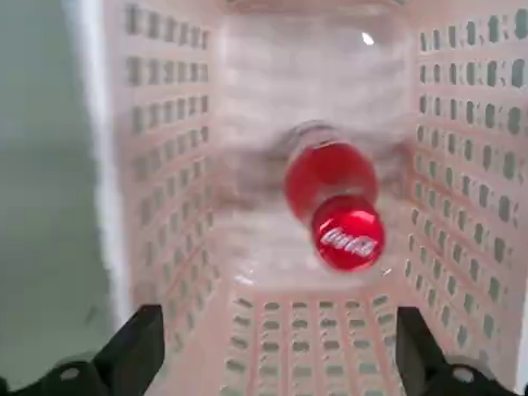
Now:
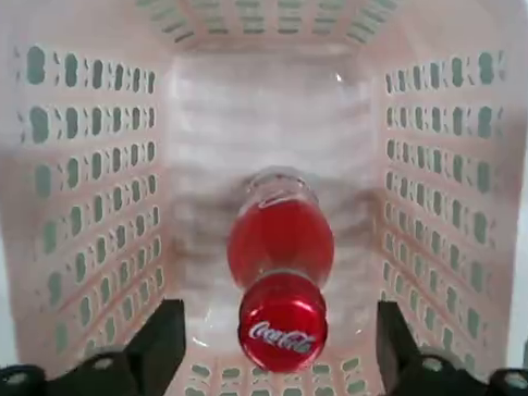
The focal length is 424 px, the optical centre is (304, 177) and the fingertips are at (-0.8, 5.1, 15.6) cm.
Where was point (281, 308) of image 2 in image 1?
[348, 219]
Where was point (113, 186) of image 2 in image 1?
[180, 132]
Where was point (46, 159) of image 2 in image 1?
[138, 102]
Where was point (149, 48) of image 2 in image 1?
[207, 8]
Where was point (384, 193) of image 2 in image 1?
[415, 145]
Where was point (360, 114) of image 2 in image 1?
[394, 72]
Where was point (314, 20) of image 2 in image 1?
out of view
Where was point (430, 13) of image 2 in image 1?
out of view
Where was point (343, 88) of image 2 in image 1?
[379, 48]
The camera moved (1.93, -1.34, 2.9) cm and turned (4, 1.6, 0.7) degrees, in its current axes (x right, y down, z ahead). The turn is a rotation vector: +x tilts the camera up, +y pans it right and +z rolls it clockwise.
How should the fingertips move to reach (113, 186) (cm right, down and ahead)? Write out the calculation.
Match in image 1: (180, 132)
Lens distortion: small
Without the rotation = (180, 132) rotated by (-4, -1.6, -0.7) degrees = (167, 163)
Shift in x = 167 − 113 = 54 px
Pixels from centre = 167 − 304 = -137 px
Depth = (focal length × move right − pixels from centre × move ahead) ÷ shift = (424 × 1.93 − (-137) × 2.9) ÷ 54 = (818.32 − (-397.3)) ÷ 54 = 1215.62 ÷ 54 = 22.5 cm
Right of the camera = (x − centre x) × depth ÷ focal length = (113 − 304) × 22.5 ÷ 424 = -10.1 cm
Down from the camera = (y − centre y) × depth ÷ focal length = (186 − 177) × 22.5 ÷ 424 = 0.5 cm
From the fingertips = (right, down, depth) − fingertips = (-10.1, 0.5, 22.5) − (-0.8, 5.1, 15.6) = (-9.3, -4.6, 6.9) cm
Would closing now pinch that exact spot? no
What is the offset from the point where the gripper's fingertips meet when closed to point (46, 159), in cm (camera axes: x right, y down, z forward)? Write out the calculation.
Match in image 1: (138, 102)
Lens distortion: small
Without the rotation = (138, 102) rotated by (-4, -1.6, -0.7) degrees = (125, 134)
Shift in x = 125 − 46 = 79 px
Pixels from centre = 125 − 304 = -179 px
Depth = (focal length × move right − pixels from centre × move ahead) ÷ shift = (424 × 1.93 − (-179) × 2.9) ÷ 79 = (818.32 − (-519.1)) ÷ 79 = 1337.42 ÷ 79 = 16.9 cm
Right of the camera ≈ -10.4 cm
Down from the camera ≈ -0.8 cm
From the fingertips = (right, down, depth) − fingertips = (-10.4, -0.8, 16.9) − (-0.8, 5.1, 15.6) = (-9.6, -5.9, 1.3) cm
Would closing now pinch that exact spot? no
